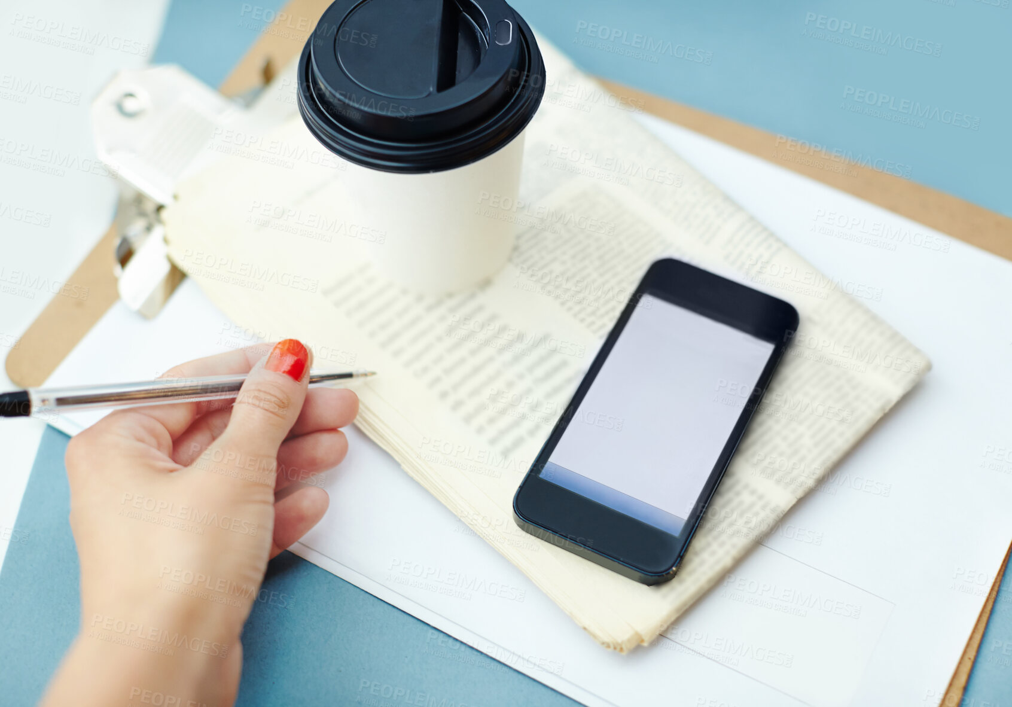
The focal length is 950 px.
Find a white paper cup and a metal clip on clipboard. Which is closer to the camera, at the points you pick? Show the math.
White paper cup: pixel (439, 221), depth ≈ 33.6 cm
Metal clip on clipboard: pixel (154, 162), depth ≈ 40.1 cm
Depths: 33.6 < 40.1
Answer: white paper cup
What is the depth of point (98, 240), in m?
0.42
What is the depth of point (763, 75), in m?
0.47
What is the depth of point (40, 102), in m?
0.47
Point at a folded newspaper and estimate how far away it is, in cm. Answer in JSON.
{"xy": [540, 329], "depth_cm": 37.2}
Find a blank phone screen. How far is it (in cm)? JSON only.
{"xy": [658, 413], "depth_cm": 34.5}
